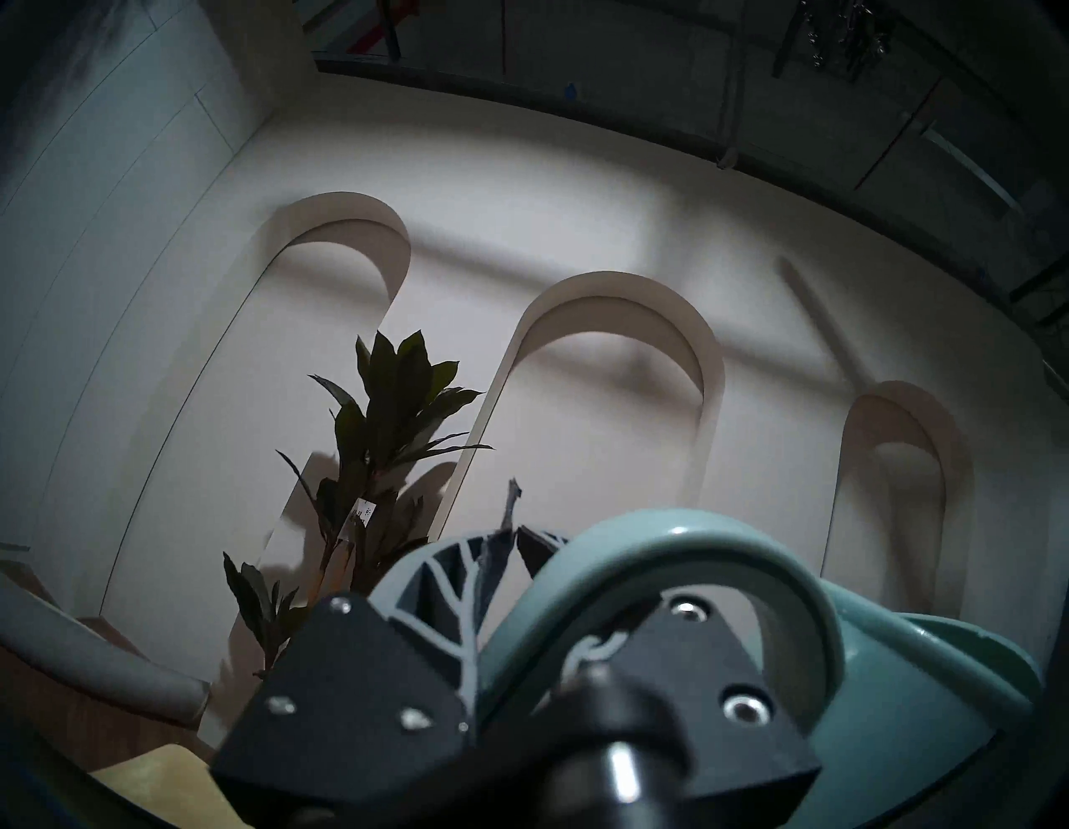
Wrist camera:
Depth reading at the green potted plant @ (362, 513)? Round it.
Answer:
115 centimetres.
